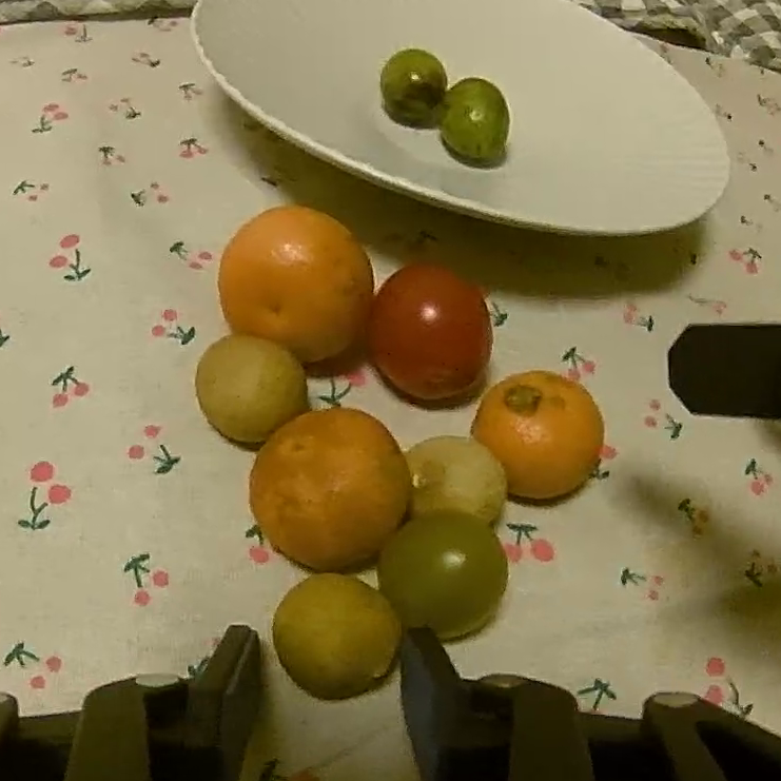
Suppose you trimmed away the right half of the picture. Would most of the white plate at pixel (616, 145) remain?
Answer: No
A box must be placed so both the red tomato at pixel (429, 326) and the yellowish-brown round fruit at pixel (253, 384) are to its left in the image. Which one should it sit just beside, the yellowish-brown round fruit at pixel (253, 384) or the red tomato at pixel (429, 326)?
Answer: The red tomato
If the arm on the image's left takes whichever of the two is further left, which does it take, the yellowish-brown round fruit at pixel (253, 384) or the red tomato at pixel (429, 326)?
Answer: The yellowish-brown round fruit
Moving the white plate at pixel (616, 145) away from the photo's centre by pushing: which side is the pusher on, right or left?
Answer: Left
